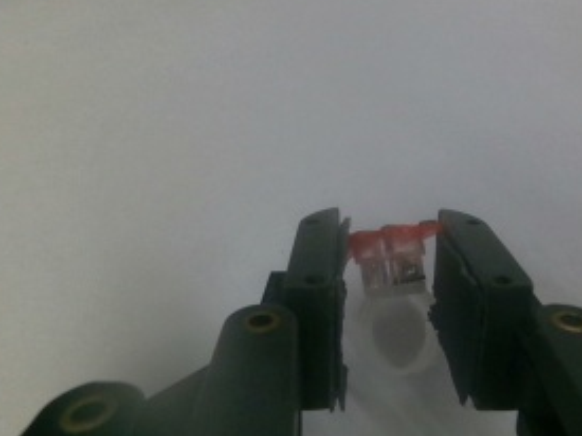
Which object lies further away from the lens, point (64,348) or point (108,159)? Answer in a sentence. Point (108,159) is the more distant one.
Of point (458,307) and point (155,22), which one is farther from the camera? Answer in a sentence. My answer is point (155,22).
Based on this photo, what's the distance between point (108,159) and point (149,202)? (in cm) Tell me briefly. 2.6 cm or so.
